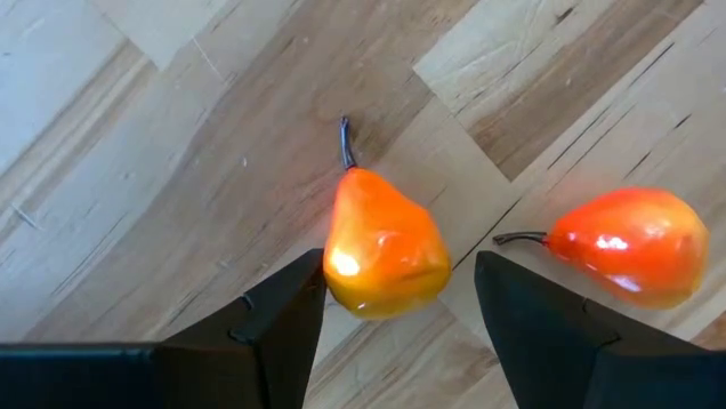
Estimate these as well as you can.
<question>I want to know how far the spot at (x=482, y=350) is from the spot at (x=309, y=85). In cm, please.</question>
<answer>approximately 9.7cm</answer>
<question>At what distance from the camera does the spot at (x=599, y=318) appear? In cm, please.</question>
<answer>approximately 6.5cm</answer>
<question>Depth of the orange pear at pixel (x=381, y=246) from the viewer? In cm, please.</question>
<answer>approximately 8.3cm</answer>
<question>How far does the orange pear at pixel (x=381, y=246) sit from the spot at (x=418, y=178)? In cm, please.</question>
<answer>approximately 3.0cm</answer>
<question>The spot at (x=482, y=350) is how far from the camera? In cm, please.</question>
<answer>approximately 11.9cm</answer>
